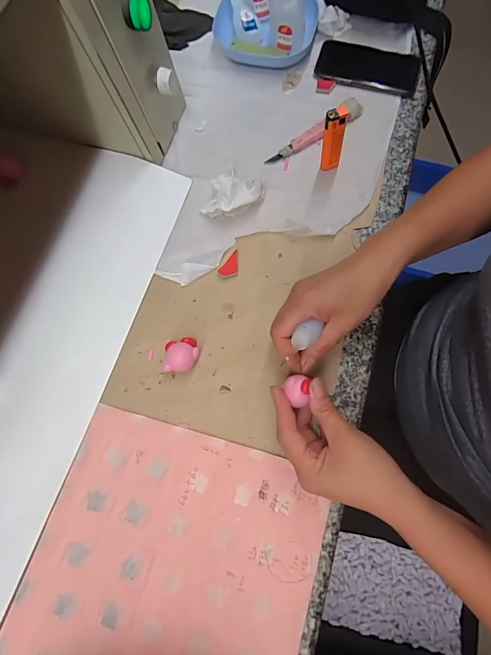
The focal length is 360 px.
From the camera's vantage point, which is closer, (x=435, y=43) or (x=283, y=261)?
(x=283, y=261)

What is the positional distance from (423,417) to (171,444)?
0.893 ft

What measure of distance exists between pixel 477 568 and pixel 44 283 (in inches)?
19.14

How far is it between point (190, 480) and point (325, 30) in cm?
59.4

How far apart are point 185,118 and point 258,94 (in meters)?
0.102

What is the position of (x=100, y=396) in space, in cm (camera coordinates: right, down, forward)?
(-14.4, 6.9, 39.0)

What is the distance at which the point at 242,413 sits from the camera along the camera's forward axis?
14.47 inches

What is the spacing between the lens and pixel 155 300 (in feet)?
1.358

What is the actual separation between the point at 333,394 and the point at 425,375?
115 millimetres

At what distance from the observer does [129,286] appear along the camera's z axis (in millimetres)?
421

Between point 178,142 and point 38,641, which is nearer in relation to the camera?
point 38,641

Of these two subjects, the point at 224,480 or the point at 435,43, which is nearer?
the point at 224,480

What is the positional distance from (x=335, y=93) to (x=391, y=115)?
0.080m

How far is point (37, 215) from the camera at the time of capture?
442mm

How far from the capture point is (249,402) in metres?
0.369

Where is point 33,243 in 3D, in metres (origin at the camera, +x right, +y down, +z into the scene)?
(-0.235, -0.097, 0.436)

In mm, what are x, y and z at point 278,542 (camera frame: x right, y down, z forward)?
(33, 196, 335)

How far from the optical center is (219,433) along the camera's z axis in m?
0.365

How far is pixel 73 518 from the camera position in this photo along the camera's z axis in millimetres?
363

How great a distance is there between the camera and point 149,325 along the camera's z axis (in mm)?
407

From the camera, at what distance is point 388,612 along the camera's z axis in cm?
86.1
